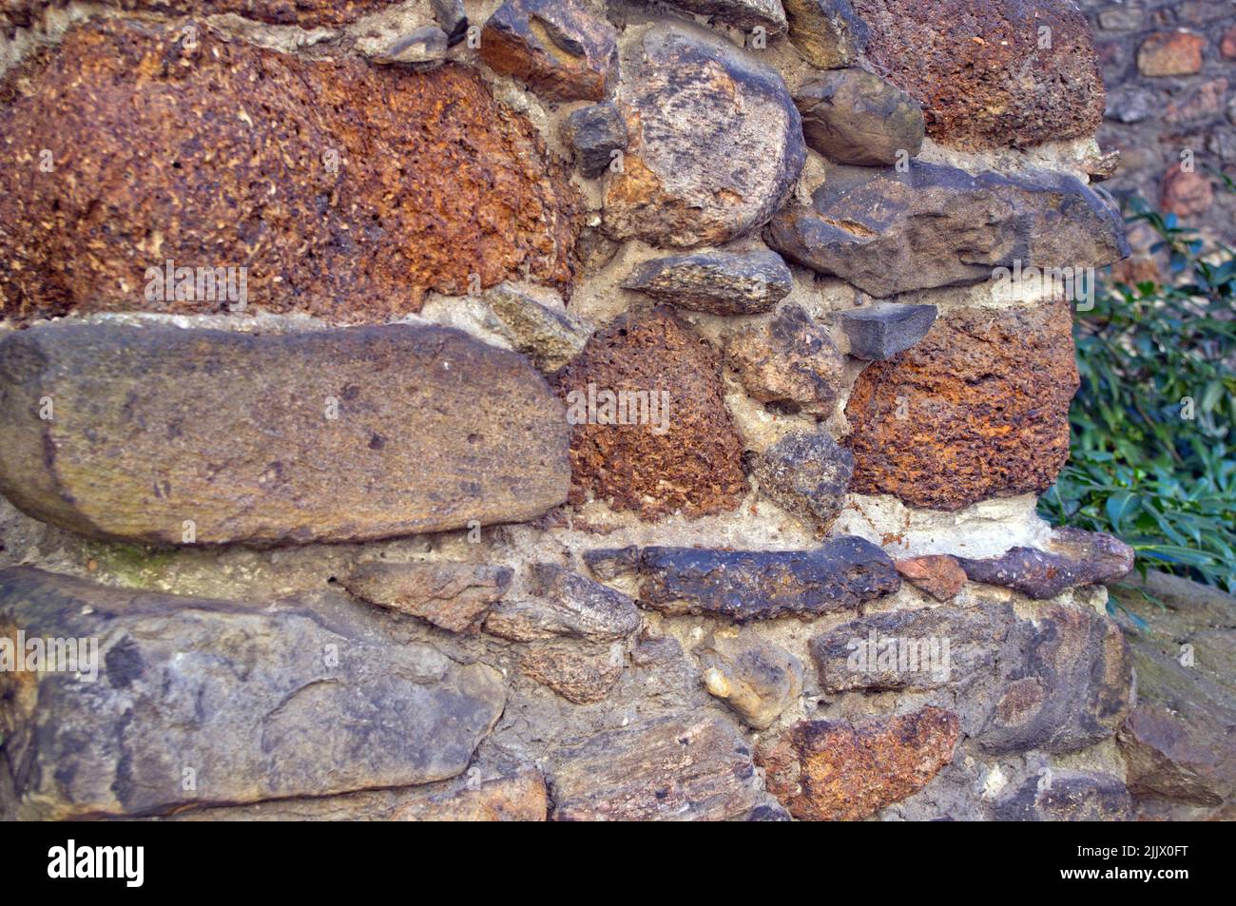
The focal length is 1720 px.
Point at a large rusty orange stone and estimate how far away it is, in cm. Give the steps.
Pixel: (967, 408)
Endpoints: (851, 485), (1071, 349)
Span in the image = √((1071 − 851)² + (485 − 349)²) = 259 px
True span ≈ 25.4 cm
Depth = focal length × true span ÷ span in the image = 1720 × 25.4 ÷ 259 = 168.7 cm
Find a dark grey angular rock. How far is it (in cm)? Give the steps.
Pixel: (944, 227)
Endpoints: (764, 233), (1123, 222)
Span in the image = √((1123 − 764)² + (233 − 222)²) = 359 px
True span ≈ 34.5 cm
Depth = focal length × true span ÷ span in the image = 1720 × 34.5 ÷ 359 = 165.3 cm
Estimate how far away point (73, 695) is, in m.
1.24
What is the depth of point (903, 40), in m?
1.64
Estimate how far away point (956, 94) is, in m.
1.66
